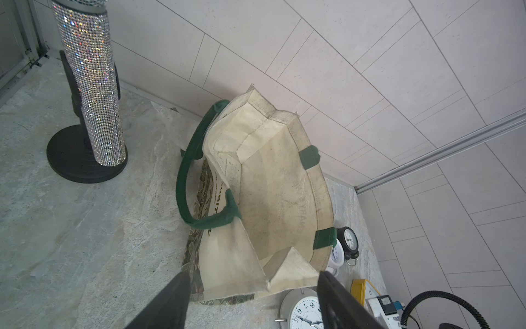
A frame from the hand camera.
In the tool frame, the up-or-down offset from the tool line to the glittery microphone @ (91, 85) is 76 mm up.
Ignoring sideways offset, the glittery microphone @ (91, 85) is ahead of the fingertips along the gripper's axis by 146 mm.
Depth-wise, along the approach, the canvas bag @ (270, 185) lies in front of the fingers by 305 mm.
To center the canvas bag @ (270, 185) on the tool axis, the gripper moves 32 mm to the right and 135 mm down.
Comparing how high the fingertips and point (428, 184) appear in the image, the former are lower.
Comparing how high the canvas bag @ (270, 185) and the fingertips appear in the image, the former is higher.
